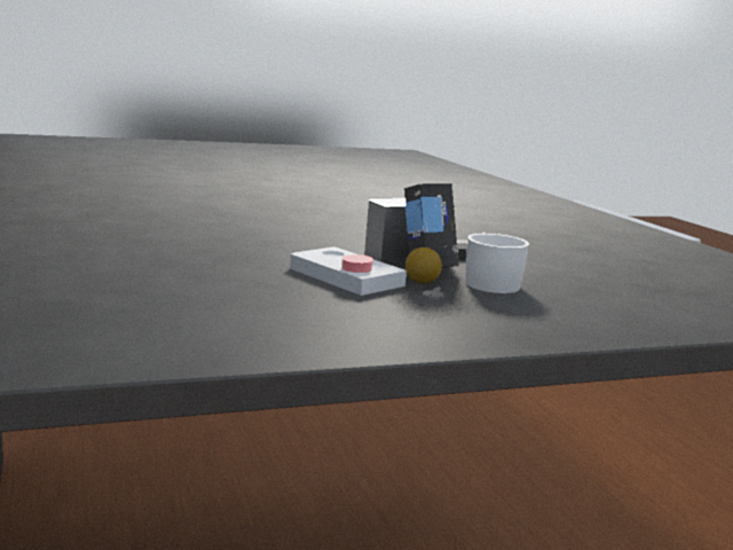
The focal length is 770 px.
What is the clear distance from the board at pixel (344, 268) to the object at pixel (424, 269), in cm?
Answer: 0.6
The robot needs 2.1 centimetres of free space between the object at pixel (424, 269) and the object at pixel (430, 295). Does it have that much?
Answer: No
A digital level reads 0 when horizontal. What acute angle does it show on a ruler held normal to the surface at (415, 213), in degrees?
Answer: 0
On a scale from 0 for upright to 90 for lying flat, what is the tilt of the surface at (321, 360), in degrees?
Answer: 90
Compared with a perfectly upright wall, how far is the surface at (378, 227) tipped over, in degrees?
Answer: 1
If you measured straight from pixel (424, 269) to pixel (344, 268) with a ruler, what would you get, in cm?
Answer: 8.7
